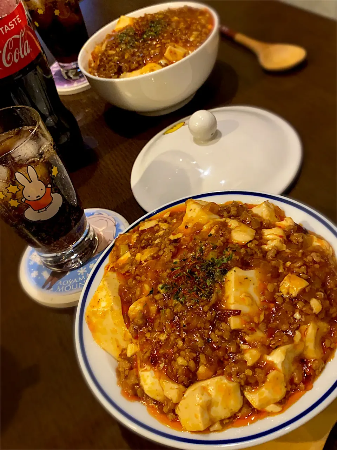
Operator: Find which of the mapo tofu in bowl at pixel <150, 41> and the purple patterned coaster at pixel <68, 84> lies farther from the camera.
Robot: purple patterned coaster
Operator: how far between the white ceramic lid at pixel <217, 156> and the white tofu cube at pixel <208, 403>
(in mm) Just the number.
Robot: 235
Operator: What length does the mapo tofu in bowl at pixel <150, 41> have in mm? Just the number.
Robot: 143
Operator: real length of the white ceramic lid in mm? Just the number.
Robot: 162
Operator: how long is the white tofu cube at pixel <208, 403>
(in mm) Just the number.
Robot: 45
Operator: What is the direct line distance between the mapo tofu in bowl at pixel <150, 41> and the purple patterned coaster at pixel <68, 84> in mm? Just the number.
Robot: 164
